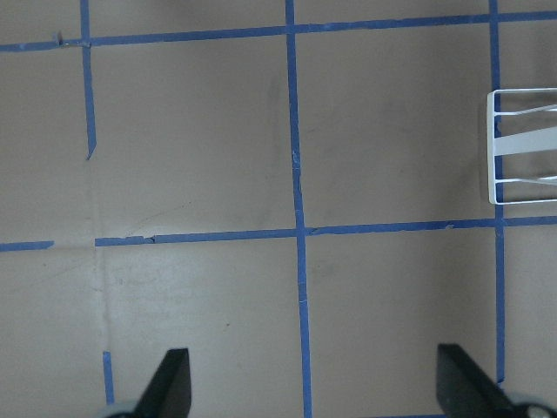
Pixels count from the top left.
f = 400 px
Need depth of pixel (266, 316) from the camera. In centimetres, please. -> Seen from the camera, pixel (266, 316) lies at a depth of 49.7 centimetres.
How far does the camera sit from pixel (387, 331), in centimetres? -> From the lens, pixel (387, 331) is about 49.5 centimetres away.
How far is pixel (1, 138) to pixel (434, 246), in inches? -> The distance separating pixel (1, 138) and pixel (434, 246) is roughly 21.3 inches.
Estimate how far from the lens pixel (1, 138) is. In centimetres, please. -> Measured from the camera, pixel (1, 138) is 48.9 centimetres away.
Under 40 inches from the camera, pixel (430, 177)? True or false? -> true
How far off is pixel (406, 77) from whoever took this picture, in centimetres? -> The distance between the lens and pixel (406, 77) is 47.6 centimetres.
